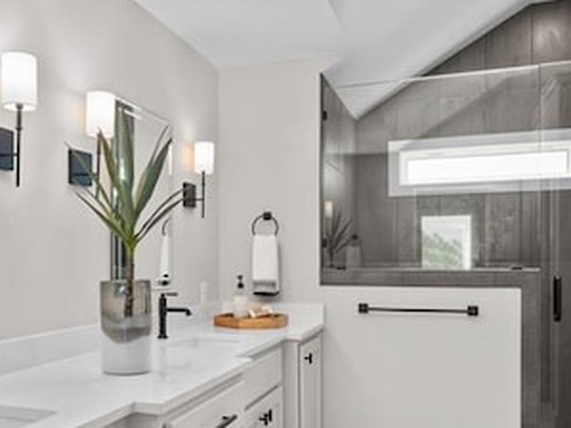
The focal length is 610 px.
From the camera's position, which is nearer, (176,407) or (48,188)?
(176,407)

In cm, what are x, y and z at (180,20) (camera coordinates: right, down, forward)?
(-50, -90, 293)

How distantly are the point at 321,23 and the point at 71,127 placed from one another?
140 cm

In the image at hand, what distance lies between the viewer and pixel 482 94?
3.49 m

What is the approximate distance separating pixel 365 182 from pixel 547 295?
109 cm

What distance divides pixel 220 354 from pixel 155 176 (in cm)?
68

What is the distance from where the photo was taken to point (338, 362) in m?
3.34

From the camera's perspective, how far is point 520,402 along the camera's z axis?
3.07m

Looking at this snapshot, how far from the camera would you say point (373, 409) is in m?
3.25

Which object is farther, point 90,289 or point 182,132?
point 182,132

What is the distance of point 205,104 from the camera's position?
11.4 ft

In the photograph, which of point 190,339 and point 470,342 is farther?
point 470,342

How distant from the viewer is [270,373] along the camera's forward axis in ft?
8.39

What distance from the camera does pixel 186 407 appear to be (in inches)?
61.0

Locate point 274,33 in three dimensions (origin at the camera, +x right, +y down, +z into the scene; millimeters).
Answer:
(-71, -881, 3147)

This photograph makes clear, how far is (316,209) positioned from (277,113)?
59cm

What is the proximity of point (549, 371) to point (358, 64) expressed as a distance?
2079mm

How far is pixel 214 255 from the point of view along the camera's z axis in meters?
3.53

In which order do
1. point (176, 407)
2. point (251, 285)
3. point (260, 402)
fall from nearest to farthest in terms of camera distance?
1. point (176, 407)
2. point (260, 402)
3. point (251, 285)

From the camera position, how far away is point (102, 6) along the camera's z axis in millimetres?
2431

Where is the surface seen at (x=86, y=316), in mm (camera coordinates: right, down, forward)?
(-747, 384, 2210)

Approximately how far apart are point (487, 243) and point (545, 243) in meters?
0.26

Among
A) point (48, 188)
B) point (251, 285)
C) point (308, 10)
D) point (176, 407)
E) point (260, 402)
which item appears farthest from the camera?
point (251, 285)
